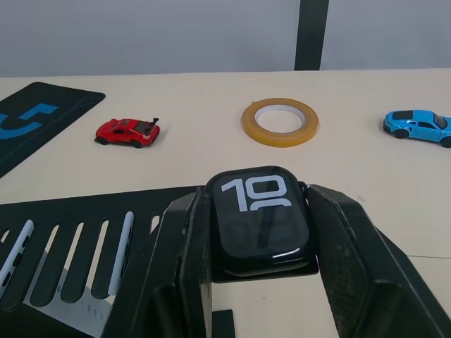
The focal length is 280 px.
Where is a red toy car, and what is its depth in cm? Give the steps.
Location: (127, 132)
Edges: (96, 133), (158, 133)
Size in pixels = 158 - 96 = 62 px
Actual size ≈ 9.9 cm
Distance = focal length · actual size / size in pixels = 280 · 9.9 / 62 = 44.7 cm
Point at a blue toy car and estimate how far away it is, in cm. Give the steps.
Location: (416, 127)
Edges: (415, 140), (421, 110)
Size in pixels = √((421 - 415)² + (140 - 110)²) = 31 px
Actual size ≈ 4.3 cm
Distance = focal length · actual size / size in pixels = 280 · 4.3 / 31 = 38.8 cm
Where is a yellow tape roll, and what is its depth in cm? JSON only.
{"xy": [280, 121], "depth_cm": 44.2}
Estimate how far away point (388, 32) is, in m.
0.63
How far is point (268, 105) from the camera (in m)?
0.46
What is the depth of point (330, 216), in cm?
7.8
